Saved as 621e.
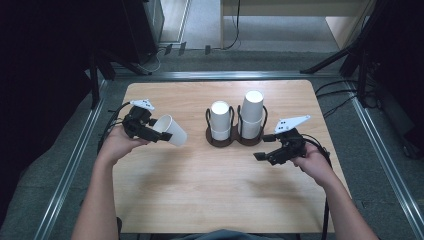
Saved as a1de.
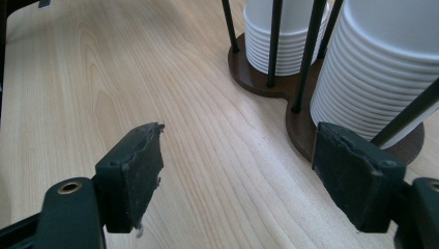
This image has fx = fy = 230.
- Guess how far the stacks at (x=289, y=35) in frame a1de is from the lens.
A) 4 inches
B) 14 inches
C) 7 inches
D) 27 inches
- C)
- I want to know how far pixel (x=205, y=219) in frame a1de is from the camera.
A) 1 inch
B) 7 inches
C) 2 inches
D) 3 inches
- B)
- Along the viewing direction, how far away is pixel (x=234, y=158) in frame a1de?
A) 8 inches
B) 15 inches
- A)
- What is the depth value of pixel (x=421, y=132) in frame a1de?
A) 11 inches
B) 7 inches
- B)
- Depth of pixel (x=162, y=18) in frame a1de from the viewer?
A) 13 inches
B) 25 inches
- A)
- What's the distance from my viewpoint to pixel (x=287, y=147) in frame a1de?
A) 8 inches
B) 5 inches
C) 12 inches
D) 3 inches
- A)
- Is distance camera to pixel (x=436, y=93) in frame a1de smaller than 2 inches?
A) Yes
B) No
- B)
